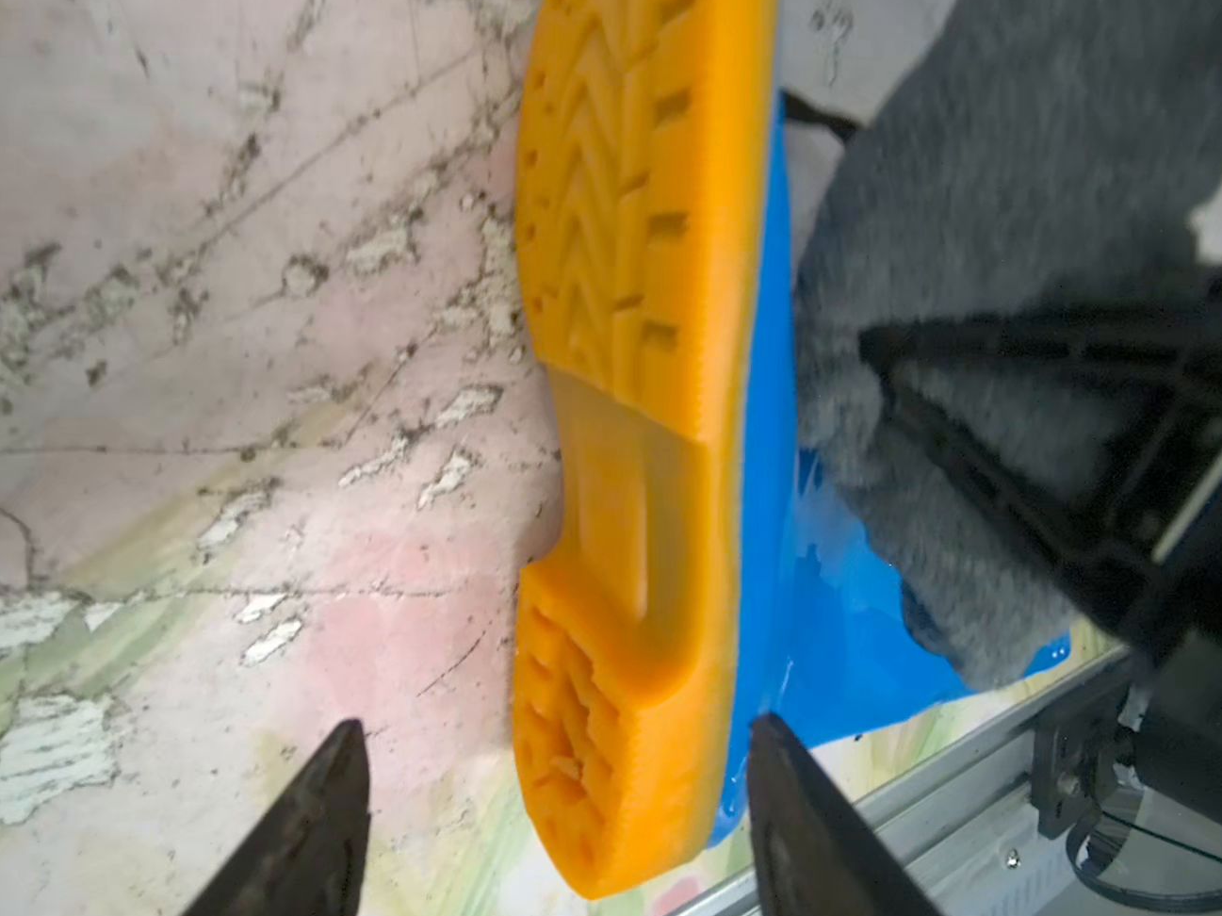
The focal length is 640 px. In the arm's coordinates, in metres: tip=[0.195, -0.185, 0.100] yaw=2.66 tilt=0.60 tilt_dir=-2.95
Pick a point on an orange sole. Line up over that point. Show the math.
Orange sole: pixel (650, 66)
Going straight down, the gripper lands at: (408, 565)
Error right in the image ≈ 0.028 m
Error up in the image ≈ 0.102 m
Image right, in the arm's axes = (cos(yaw), sin(yaw)) = (cos(2.66), sin(2.66)) = (-0.886, 0.463)
Image up, in the arm's axes = (-sin(yaw), cos(yaw)) = (-0.463, -0.886)
Move = error right × image right + error up × image up = 0.028 × (-0.886, 0.463) + 0.102 × (-0.463, -0.886) = (-0.072, -0.077) m
New position = tip + move = (0.195, -0.185) + (-0.072, -0.077) = (0.123, -0.262) m
Distance to move = √((-0.072)² + (-0.077)²) = 0.105 m
Lined up before the move (within 0.02 m)? 0.105 ≥ 0.02, so no
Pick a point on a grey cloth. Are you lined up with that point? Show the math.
Grey cloth: pixel (1020, 184)
Going straight down, the gripper lands at: (408, 565)
Error right in the image ≈ 0.097 m
Error up in the image ≈ 0.084 m
Image right, in the arm's axes = (cos(yaw), sin(yaw)) = (cos(2.66), sin(2.66)) = (-0.886, 0.463)
Image up, in the arm's axes = (-sin(yaw), cos(yaw)) = (-0.463, -0.886)
Move = error right × image right + error up × image up = 0.097 × (-0.886, 0.463) + 0.084 × (-0.463, -0.886) = (-0.125, -0.030) m
New position = tip + move = (0.195, -0.185) + (-0.125, -0.030) = (0.070, -0.215) m
Distance to move = √((-0.125)² + (-0.030)²) = 0.129 m
Lined up (within 0.02 m)? 0.129 ≥ 0.02, so no
